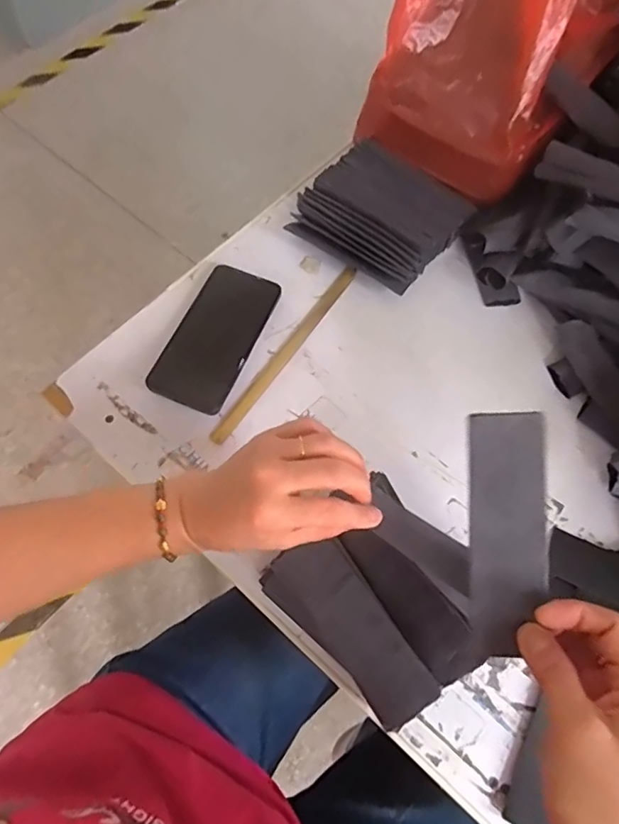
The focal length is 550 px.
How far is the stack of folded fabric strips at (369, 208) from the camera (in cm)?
61.2
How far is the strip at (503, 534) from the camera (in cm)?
33.6
